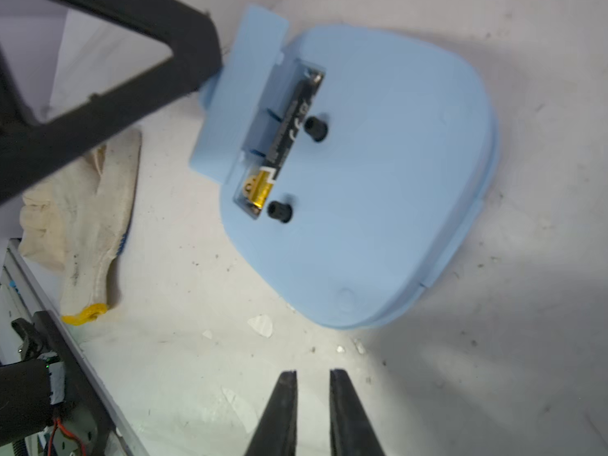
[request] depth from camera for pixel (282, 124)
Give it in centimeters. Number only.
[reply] 10.4
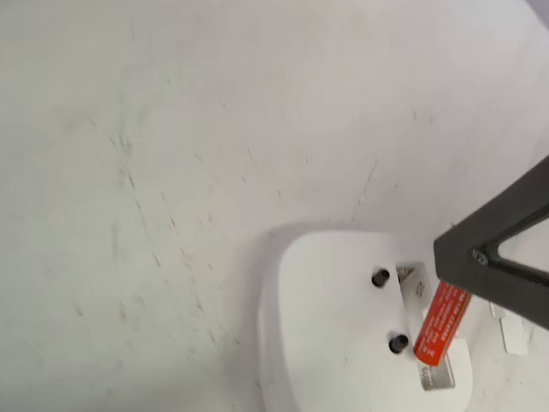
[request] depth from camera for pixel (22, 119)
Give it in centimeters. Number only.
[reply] 24.8
